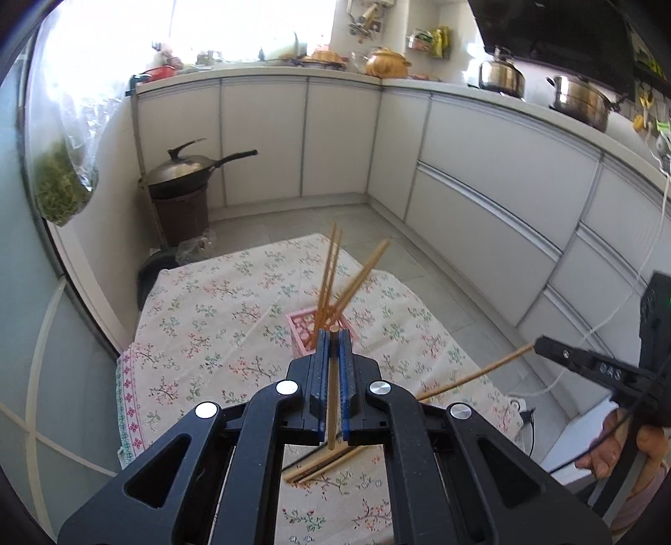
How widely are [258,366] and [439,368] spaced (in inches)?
12.20

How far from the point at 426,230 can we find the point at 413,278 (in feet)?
0.766

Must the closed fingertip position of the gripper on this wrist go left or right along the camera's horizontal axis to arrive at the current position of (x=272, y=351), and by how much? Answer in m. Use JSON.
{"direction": "left", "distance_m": 0.106}

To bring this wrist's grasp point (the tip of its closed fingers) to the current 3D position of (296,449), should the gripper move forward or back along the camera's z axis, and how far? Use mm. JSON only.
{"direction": "forward", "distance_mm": 160}

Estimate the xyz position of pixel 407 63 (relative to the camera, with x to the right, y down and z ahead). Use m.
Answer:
(0.369, -1.086, 0.969)

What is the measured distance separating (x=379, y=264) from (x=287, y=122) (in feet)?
2.596

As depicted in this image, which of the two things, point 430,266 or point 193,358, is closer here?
point 193,358

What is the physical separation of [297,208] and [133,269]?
35.94 inches

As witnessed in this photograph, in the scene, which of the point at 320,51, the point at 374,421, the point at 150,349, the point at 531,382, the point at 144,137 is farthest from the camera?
the point at 320,51

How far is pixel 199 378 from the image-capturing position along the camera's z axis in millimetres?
351

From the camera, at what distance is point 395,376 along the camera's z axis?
1.302ft

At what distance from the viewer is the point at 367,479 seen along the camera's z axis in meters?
0.261

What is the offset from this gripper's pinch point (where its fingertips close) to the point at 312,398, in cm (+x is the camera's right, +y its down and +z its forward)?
(-0.7, 0.5, -5.6)

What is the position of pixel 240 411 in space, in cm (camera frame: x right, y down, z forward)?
(-3.2, 4.6, 7.3)

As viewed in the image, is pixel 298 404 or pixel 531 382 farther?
pixel 531 382

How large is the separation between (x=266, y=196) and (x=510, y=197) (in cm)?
111.3

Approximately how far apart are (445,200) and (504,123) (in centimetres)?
40.9

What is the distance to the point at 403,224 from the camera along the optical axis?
1.257 meters

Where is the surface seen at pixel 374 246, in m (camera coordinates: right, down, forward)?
(0.183, -0.129, 1.197)

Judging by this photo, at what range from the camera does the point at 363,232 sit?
1.282m

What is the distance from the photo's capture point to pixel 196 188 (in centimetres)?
84.6

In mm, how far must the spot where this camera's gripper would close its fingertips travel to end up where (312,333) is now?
244

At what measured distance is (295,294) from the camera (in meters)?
0.515

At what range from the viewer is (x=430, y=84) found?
2.570ft

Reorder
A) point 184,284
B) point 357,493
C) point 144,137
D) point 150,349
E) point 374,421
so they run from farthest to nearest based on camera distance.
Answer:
point 144,137, point 184,284, point 150,349, point 357,493, point 374,421

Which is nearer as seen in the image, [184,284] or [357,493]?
[357,493]

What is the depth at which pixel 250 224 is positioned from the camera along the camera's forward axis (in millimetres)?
1246
